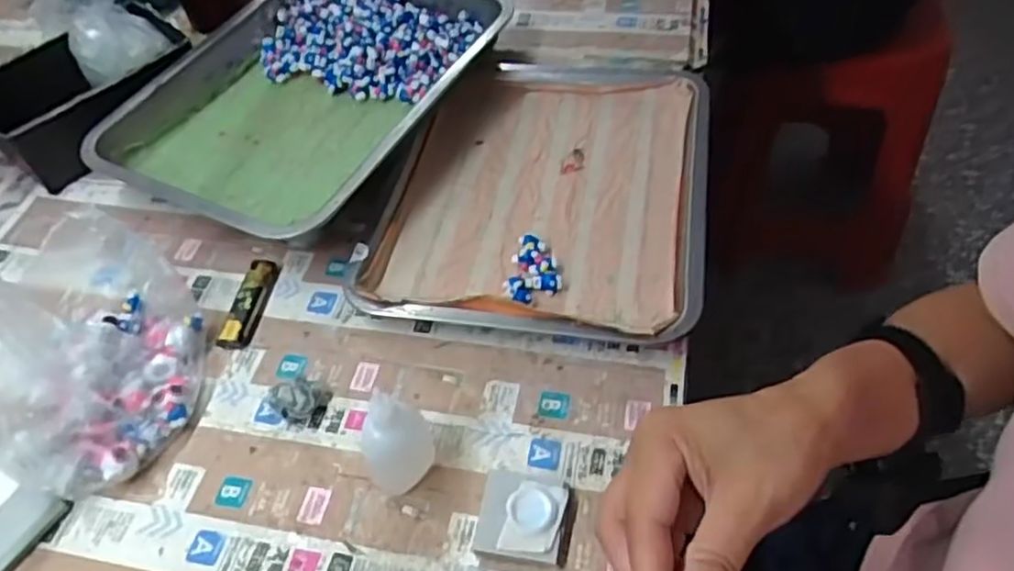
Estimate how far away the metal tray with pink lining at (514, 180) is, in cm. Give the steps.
Opposite edges: (354, 249), (705, 249)
Actual size ≈ 29.7 cm
Size in pixels = 705 - 354 = 351 px
Focal length ≈ 720 px
Distance from the camera = focal length × actual size / size in pixels = 720 × 29.7 / 351 = 60.9 cm
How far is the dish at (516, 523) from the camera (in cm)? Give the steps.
Opposite edges: (479, 509), (570, 524)
Actual size ≈ 5.5 cm
Size in pixels = √((570 - 479)² + (524 - 509)²) = 92 px
Distance from the camera = focal length × actual size / size in pixels = 720 × 5.5 / 92 = 43.0 cm
